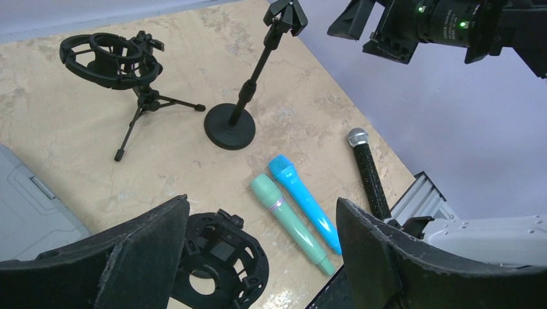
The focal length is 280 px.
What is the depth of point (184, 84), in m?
0.603
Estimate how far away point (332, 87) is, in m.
0.789
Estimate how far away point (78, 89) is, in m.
0.508
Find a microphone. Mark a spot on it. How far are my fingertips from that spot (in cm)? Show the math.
Where the fingertips would meet: pixel (262, 202), depth: about 14.8 cm
Microphone: pixel (266, 191), depth: about 52.4 cm
Forward = object depth - fingertip depth = 52.4 - 14.8 = 37.6 cm
Right of the fingertips: about -1.3 cm
Down from the fingertips: about 4.1 cm
Distance = sqrt(forward^2 + right^2 + down^2) = sqrt(37.6^2 + (-1.3)^2 + 4.1^2) = 37.8 cm
